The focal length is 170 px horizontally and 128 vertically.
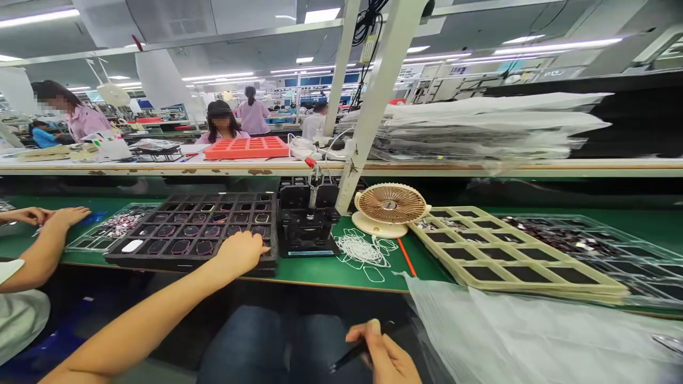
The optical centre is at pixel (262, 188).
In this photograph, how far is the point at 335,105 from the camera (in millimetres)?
724

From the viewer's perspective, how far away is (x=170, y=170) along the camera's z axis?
0.64 metres

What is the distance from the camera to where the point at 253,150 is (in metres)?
0.63

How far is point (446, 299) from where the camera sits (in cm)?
34.8

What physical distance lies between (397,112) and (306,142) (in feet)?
1.20

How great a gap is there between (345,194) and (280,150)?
0.30 metres

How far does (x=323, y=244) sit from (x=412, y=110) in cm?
46.9

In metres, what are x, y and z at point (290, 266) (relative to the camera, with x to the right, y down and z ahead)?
(0.072, 0.268, 0.437)

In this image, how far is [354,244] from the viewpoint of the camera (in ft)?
1.61

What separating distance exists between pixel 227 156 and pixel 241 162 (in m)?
0.07

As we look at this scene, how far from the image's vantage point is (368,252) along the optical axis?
0.46 metres

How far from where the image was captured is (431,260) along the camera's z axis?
1.463ft

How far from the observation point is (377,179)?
0.80 metres

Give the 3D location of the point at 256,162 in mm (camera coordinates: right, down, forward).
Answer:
(-21, -120, 601)

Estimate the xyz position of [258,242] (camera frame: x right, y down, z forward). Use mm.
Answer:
(-9, 154, 361)

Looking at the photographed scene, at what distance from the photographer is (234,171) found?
0.60 m

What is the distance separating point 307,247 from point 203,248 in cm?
28.0
